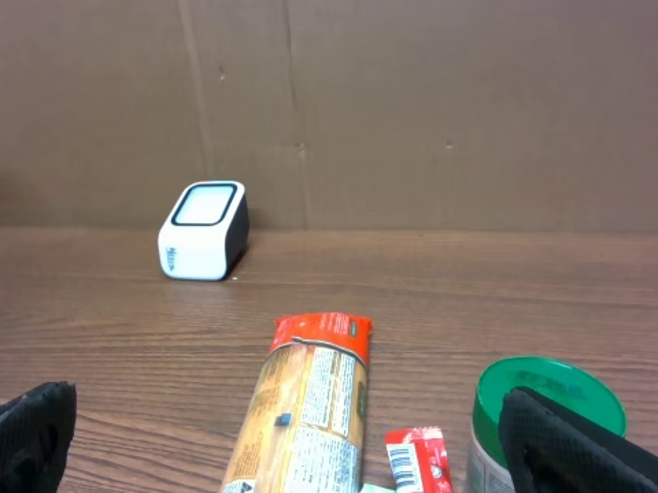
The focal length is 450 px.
how far sideways is the jar at pixel (577, 393) from the tool tip
Answer in a sentence.
Centering the tool tip on the jar at pixel (577, 393) calls for a sideways translation of 0.14 meters right.

hmm, the package at pixel (314, 403)... left of my hand or right? Answer in a sentence.
Aligning the TCP with the package at pixel (314, 403) requires a shift to the right.

How far forward must the end effector still travel before its fingertips draw level with the jar at pixel (577, 393)? Answer in a sentence.
Projected onto the approach axis, the distance from the fingertips to the jar at pixel (577, 393) comes to 0.10 meters.

In gripper-forward terms, how far away is the package at pixel (314, 403) from the tips? Answer in a sentence.
The gripper's remaining advance to be level with the package at pixel (314, 403) is 0.15 meters.

